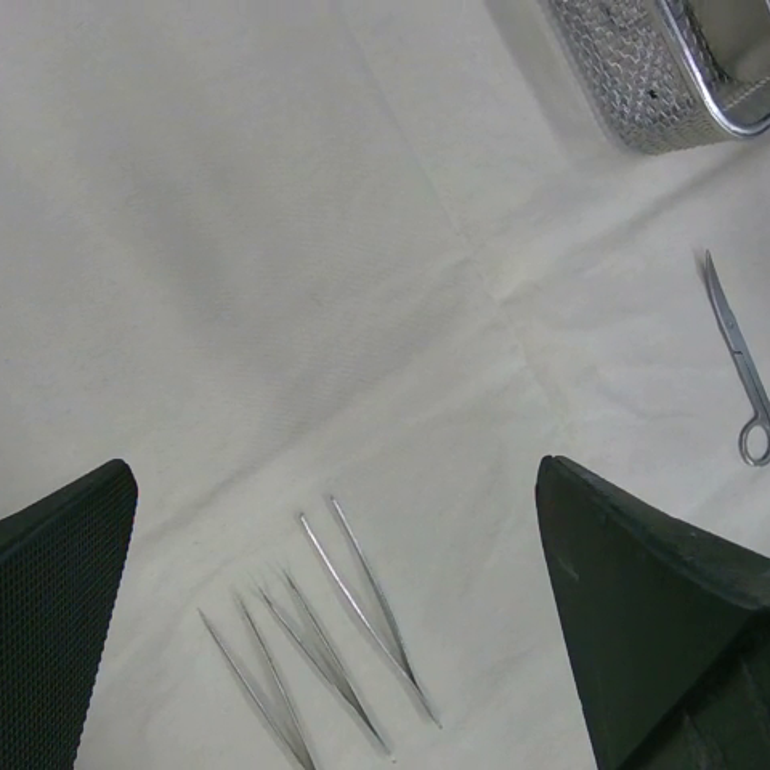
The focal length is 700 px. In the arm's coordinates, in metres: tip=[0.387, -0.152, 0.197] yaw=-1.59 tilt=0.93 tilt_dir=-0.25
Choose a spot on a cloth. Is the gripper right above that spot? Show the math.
Cloth: pixel (251, 244)
Spot straight below the gripper: (226, 436)
Gap right in the image ≈ 0.010 m
Gap up in the image ≈ 0.087 m
Image right, in the arm's axes = (cos(yaw), sin(yaw)) = (cos(-1.59), sin(-1.59)) = (-0.019, -1.000)
Image up, in the arm's axes = (-sin(yaw), cos(yaw)) = (1.000, -0.019)
Move = gap right × image right + gap up × image up = 0.010 × (-0.019, -1.000) + 0.087 × (1.000, -0.019) = (0.087, -0.012) m
Target = tip + move = (0.387, -0.152) + (0.087, -0.012) = (0.474, -0.164) m
Length of the move = √(0.087² + (-0.012)²) = 0.088 m
Lined up (within 0.02 m)? 0.088 ≥ 0.02, so no
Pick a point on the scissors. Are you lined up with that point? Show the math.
Scissors: pixel (765, 408)
Spot straight below the gripper: (226, 436)
Gap right in the image ≈ 0.327 m
Gap up in the image ≈ 0.012 m
Image right, in the arm's axes = (cos(yaw), sin(yaw)) = (cos(-1.59), sin(-1.59)) = (-0.019, -1.000)
Image up, in the arm's axes = (-sin(yaw), cos(yaw)) = (1.000, -0.019)
Move = gap right × image right + gap up × image up = 0.327 × (-0.019, -1.000) + 0.012 × (1.000, -0.019) = (0.006, -0.327) m
Target = tip + move = (0.387, -0.152) + (0.006, -0.327) = (0.393, -0.479) m
Length of the move = √(0.006² + (-0.327)²) = 0.327 m
Lined up (within 0.02 m)? 0.327 ≥ 0.02, so no
